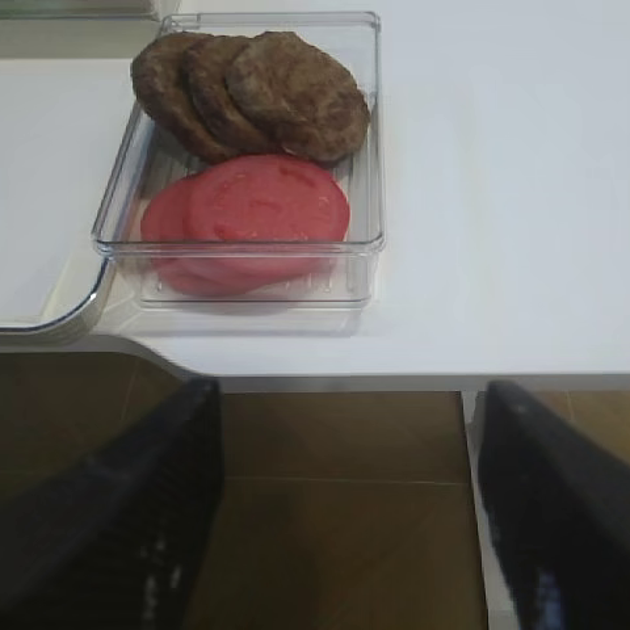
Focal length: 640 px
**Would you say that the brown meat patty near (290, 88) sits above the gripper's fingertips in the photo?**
Yes.

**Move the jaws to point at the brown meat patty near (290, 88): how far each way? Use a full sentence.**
Lining the jaws up with the brown meat patty near (290, 88) requires a translation of 3.3 cm left and 4.3 cm up.

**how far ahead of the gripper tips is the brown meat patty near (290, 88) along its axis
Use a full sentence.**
The forward distance from the fingertips along the approach axis to the brown meat patty near (290, 88) is 27.3 cm.

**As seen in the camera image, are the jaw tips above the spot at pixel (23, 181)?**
No.

